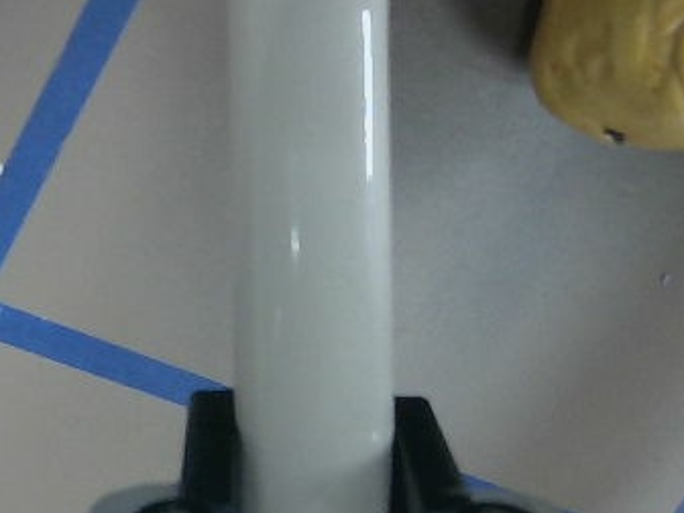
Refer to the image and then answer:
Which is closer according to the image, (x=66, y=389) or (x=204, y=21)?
(x=204, y=21)

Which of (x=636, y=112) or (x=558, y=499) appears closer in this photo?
(x=636, y=112)

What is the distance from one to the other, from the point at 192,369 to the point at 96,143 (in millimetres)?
66

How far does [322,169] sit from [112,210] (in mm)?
99

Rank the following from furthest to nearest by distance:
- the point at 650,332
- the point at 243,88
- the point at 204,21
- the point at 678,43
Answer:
the point at 650,332 → the point at 204,21 → the point at 678,43 → the point at 243,88

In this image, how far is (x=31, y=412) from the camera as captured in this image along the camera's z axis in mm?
237

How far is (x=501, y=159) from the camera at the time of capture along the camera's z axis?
24.6 cm

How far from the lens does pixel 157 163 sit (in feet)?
0.721

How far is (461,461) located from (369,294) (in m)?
0.156

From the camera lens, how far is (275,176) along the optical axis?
13.6 cm

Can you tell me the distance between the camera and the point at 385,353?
143mm

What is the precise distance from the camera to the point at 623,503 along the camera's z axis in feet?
1.012

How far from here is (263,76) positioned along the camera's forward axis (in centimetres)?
13.5

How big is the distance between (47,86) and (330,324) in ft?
0.339

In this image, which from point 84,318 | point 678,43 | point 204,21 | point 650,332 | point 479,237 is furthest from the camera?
point 650,332

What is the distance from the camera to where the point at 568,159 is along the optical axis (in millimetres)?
251

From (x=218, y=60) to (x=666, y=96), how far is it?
0.094 metres

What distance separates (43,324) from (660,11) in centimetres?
15.3

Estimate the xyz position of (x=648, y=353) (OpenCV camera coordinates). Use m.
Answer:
(0.087, 0.028, 0.286)

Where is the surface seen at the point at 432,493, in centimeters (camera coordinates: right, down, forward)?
(1.2, 3.1, 12.6)

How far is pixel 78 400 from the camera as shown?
0.240 metres

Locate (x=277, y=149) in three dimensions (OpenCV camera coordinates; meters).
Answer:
(-0.009, -0.015, 0.136)

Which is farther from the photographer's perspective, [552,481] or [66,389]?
[552,481]
